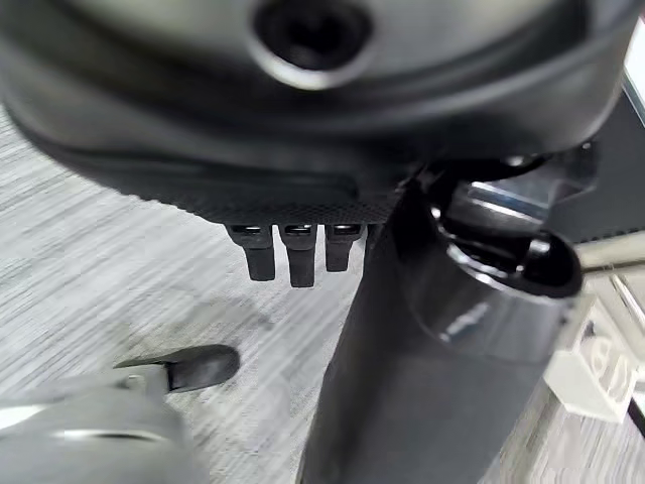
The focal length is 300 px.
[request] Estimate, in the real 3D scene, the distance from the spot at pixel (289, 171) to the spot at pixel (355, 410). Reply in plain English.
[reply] Estimated: 6.0 centimetres.
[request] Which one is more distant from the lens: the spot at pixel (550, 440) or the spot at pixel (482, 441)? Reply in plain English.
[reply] Probably the spot at pixel (550, 440).
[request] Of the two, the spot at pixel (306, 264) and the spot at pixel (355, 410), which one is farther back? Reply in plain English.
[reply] That would be the spot at pixel (306, 264).
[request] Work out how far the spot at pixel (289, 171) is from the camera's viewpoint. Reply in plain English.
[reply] Roughly 6.1 centimetres from the viewpoint.
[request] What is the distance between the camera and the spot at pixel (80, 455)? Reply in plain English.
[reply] Estimated at 21.3 centimetres.
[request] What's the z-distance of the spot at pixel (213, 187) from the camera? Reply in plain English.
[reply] Depth: 6.5 centimetres.
